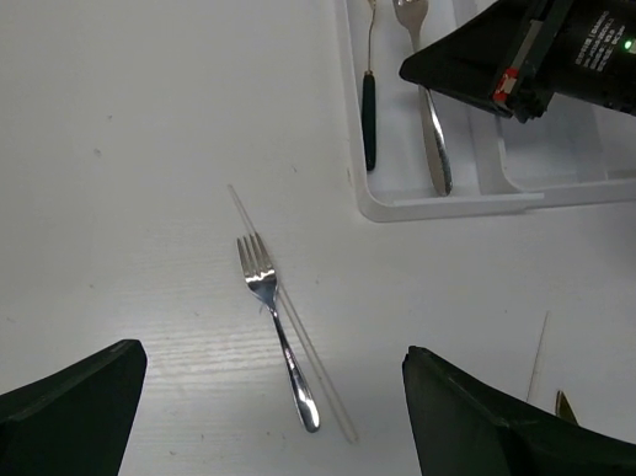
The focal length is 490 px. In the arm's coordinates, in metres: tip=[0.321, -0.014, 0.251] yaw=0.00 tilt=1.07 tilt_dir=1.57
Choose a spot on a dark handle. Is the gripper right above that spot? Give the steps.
Dark handle: pixel (368, 85)
Spot straight below the gripper: (281, 378)
Error right in the image ≈ 0.070 m
Error up in the image ≈ 0.244 m
Image right, in the arm's axes = (cos(yaw), sin(yaw)) = (cos(0.00), sin(0.00)) = (1.000, 0.000)
Image up, in the arm's axes = (-sin(yaw), cos(yaw)) = (0.000, 1.000)
Move = error right × image right + error up × image up = 0.070 × (1.000, 0.000) + 0.244 × (0.000, 1.000) = (0.070, 0.244) m
Target = tip + move = (0.321, -0.014) + (0.070, 0.244) = (0.391, 0.230) m
Distance to move = √(0.070² + 0.244²) = 0.254 m
Lined up (within 0.02 m)? 0.254 ≥ 0.02, so no
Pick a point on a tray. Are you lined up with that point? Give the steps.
Tray: pixel (583, 154)
Spot straight below the gripper: (281, 378)
Error right in the image ≈ 0.252 m
Error up in the image ≈ 0.187 m
Image right, in the arm's axes = (cos(yaw), sin(yaw)) = (cos(0.00), sin(0.00)) = (1.000, 0.000)
Image up, in the arm's axes = (-sin(yaw), cos(yaw)) = (0.000, 1.000)
Move = error right × image right + error up × image up = 0.252 × (1.000, 0.000) + 0.187 × (0.000, 1.000) = (0.252, 0.187) m
Target = tip + move = (0.321, -0.014) + (0.252, 0.187) = (0.573, 0.173) m
Distance to move = √(0.252² + 0.187²) = 0.314 m
Lined up (within 0.02 m)? 0.314 ≥ 0.02, so no
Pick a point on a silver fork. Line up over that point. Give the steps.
Silver fork: pixel (256, 263)
Spot straight below the gripper: (281, 378)
Error right in the image ≈ -0.022 m
Error up in the image ≈ 0.092 m
Image right, in the arm's axes = (cos(yaw), sin(yaw)) = (cos(0.00), sin(0.00)) = (1.000, 0.000)
Image up, in the arm's axes = (-sin(yaw), cos(yaw)) = (0.000, 1.000)
Move = error right × image right + error up × image up = -0.022 × (1.000, 0.000) + 0.092 × (0.000, 1.000) = (-0.022, 0.092) m
Target = tip + move = (0.321, -0.014) + (-0.022, 0.092) = (0.299, 0.078) m
Distance to move = √((-0.022)² + 0.092²) = 0.095 m
Lined up before the move (within 0.02 m)? 0.095 ≥ 0.02, so no
